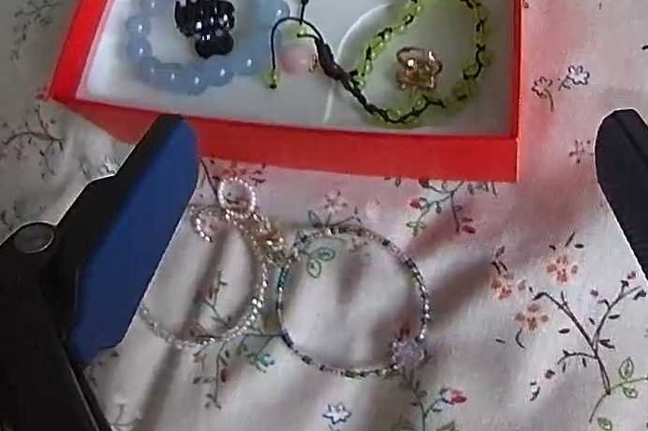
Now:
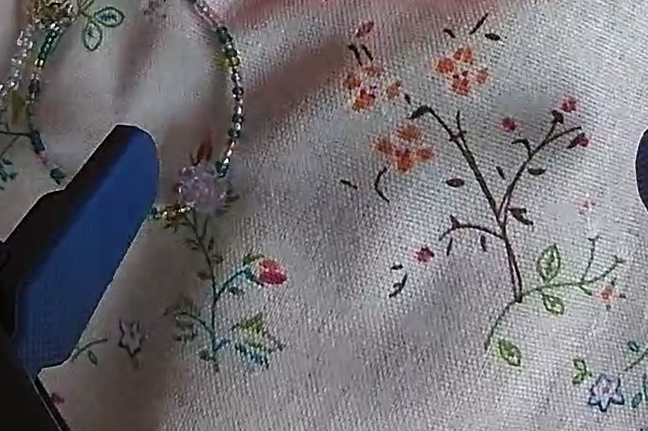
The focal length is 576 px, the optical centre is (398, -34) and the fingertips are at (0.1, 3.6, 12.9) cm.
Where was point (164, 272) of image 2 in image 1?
[387, 405]
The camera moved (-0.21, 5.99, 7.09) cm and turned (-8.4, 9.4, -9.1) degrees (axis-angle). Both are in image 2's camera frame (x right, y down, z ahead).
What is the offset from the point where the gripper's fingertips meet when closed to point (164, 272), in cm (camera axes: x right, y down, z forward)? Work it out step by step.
Match in image 1: (387, 405)
Lens distortion: too large to triangulate
Depth by eye ≈ 10.8 cm
Right of the camera ≈ -5.2 cm
Down from the camera ≈ 6.9 cm
Offset = (right, down, depth) - fingertips = (-5.2, 6.9, 10.8) - (0.1, 3.6, 12.9) = (-5.3, 3.3, -2.1) cm
Between the fingers? no
